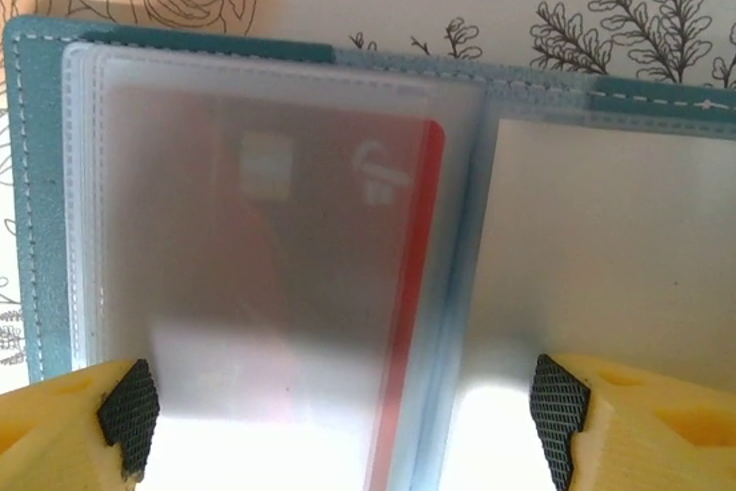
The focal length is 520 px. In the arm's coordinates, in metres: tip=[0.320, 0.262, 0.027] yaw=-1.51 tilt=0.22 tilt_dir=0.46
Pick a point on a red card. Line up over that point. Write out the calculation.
Red card: at (308, 263)
Going straight down, the gripper lands at: (345, 380)
Gap right in the picture: about -0.006 m
Gap up in the picture: about 0.022 m
Picture right, in the arm's axes = (cos(yaw), sin(yaw)) = (cos(-1.51), sin(-1.51)) = (0.061, -0.998)
Picture up, in the arm's axes = (-sin(yaw), cos(yaw)) = (0.998, 0.061)
Move = gap right * picture right + gap up * picture up = -0.006 * (0.061, -0.998) + 0.022 * (0.998, 0.061) = (0.022, 0.007) m
New position = tip + move = (0.320, 0.262) + (0.022, 0.007) = (0.342, 0.269) m
Length of the move = sqrt(0.022^2 + 0.007^2) = 0.023 m
Lined up to begin with (within 0.02 m)? 0.023 >= 0.02, so no
